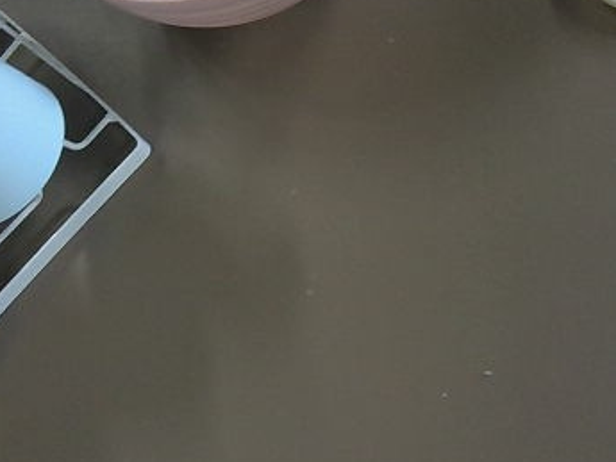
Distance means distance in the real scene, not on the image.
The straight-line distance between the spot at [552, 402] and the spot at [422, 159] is 12.7 centimeters.
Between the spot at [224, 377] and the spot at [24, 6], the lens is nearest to the spot at [224, 377].
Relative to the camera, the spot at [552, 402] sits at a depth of 37.4 centimeters.
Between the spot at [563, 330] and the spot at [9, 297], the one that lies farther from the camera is the spot at [9, 297].
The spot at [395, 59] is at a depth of 42.3 centimeters.
